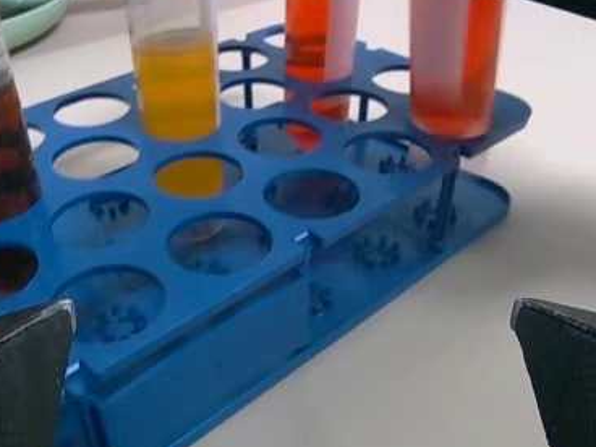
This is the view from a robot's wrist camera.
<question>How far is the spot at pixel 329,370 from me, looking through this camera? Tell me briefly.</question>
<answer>Around 19.4 centimeters.</answer>
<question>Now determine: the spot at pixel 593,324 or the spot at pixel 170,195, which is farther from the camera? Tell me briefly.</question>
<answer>That would be the spot at pixel 170,195.</answer>
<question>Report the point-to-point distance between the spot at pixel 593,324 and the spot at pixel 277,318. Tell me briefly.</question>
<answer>10.4 centimeters</answer>
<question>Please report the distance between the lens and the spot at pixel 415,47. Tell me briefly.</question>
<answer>Maybe 22.3 centimeters.</answer>
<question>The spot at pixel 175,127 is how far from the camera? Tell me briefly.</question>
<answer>Close to 22.2 centimeters.</answer>
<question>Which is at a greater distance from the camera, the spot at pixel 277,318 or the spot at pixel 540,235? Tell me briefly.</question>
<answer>My answer is the spot at pixel 540,235.</answer>
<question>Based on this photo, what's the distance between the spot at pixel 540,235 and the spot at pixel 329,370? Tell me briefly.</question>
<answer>They're about 10.7 centimeters apart.</answer>
